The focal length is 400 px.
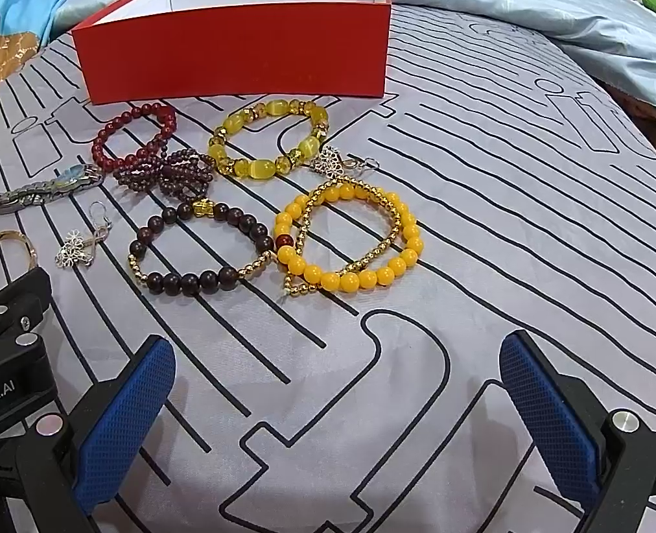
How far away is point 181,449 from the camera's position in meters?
0.117

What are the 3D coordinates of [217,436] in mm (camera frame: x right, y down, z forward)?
(-36, 57, 121)

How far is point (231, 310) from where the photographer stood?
0.154 meters

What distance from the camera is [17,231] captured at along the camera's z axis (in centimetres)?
17.8

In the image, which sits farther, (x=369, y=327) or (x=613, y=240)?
(x=613, y=240)

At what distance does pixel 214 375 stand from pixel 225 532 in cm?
5.7

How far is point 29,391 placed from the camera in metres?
0.086

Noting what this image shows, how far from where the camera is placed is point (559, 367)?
13.3 cm

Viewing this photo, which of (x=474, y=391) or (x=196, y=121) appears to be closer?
(x=474, y=391)

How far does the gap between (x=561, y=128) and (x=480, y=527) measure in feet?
0.812

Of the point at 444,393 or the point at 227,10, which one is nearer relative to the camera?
the point at 444,393

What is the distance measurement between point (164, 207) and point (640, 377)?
0.773 feet

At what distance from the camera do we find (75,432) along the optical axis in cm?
6.7

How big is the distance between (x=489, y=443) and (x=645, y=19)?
0.944 metres

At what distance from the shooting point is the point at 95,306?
5.97 inches

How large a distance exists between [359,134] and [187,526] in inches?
8.30

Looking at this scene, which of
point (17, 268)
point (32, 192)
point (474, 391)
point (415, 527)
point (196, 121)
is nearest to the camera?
point (415, 527)

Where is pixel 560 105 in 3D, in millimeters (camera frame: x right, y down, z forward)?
(180, -120, 253)

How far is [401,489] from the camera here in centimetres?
11.0

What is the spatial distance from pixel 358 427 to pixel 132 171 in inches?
6.93

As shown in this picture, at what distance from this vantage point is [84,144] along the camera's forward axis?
227mm

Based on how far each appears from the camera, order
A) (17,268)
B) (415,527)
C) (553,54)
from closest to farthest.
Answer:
(415,527)
(17,268)
(553,54)

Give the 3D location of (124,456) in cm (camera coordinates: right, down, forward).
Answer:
(-4.7, 4.6, 7.8)
